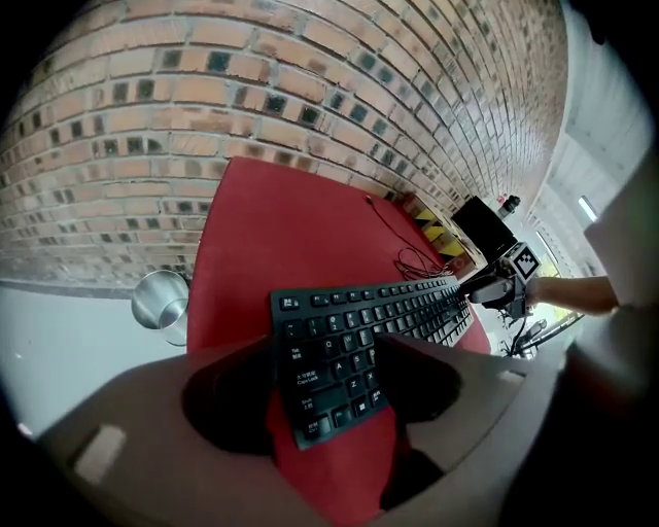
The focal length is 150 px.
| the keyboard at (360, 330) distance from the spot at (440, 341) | 6.0 inches |
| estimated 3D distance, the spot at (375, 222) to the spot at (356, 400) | 13.8 inches |
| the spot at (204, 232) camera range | 6.0 inches |
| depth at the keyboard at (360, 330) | 5.4 inches |
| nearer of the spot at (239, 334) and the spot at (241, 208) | the spot at (239, 334) |
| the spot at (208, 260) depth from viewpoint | 5.3 inches |
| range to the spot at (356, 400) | 4.0 inches |
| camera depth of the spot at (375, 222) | 14.5 inches |
